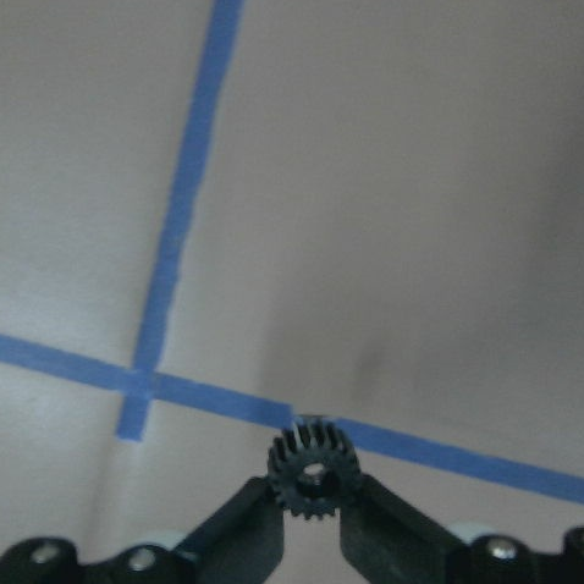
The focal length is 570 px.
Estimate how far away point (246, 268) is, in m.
0.197
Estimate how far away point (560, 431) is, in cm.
20.4
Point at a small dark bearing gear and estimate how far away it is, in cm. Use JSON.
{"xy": [314, 474], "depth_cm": 13.4}
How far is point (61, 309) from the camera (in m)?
0.199
